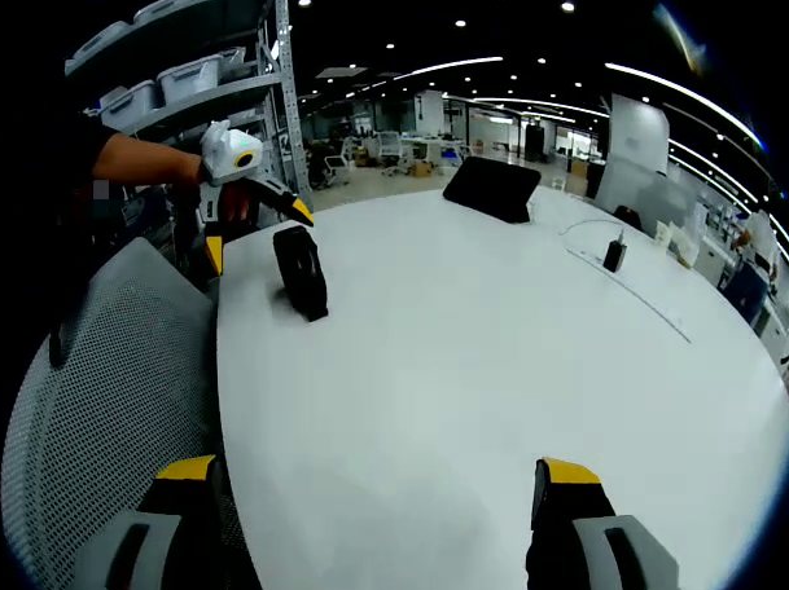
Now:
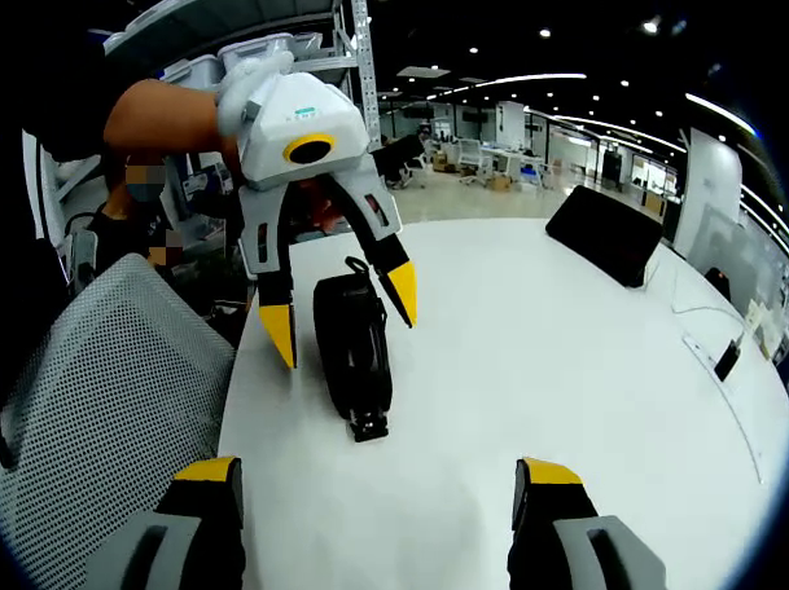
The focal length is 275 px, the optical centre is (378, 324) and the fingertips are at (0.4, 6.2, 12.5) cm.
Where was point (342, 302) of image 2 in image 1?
[291, 237]
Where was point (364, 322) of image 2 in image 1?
[306, 246]
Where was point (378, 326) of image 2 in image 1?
[314, 252]
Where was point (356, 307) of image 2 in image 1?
[299, 237]
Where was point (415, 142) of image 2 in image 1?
[335, 142]
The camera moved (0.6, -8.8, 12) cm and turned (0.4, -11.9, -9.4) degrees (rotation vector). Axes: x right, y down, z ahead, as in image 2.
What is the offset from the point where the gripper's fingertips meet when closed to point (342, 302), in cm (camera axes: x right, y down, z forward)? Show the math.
Match in image 1: (291, 237)
Lens distortion: too large to triangulate
Estimated depth ~ 18.0 cm
Right of the camera = (x - centre x) * depth / focal length = (342 - 378) * 18.0 / 275 = -2.4 cm
Down from the camera = (y - centre y) * depth / focal length = (302 - 324) * 18.0 / 275 = -1.4 cm
From the fingertips = (right, down, depth) - fingertips = (-2.4, -1.4, 18.0) - (0.4, 6.2, 12.5) = (-2.8, -7.6, 5.5) cm
Would the fingertips close on that exact spot? no
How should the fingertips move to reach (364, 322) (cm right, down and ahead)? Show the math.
Match in image 1: (306, 246)
Lens distortion: too large to triangulate
Estimated depth ~ 18.0 cm
Right of the camera = (x - centre x) * depth / focal length = (364 - 378) * 18.0 / 275 = -0.9 cm
Down from the camera = (y - centre y) * depth / focal length = (322 - 324) * 18.0 / 275 = -0.1 cm
From the fingertips = (right, down, depth) - fingertips = (-0.9, -0.1, 18.0) - (0.4, 6.2, 12.5) = (-1.3, -6.3, 5.5) cm
Would the fingertips close on that exact spot? no
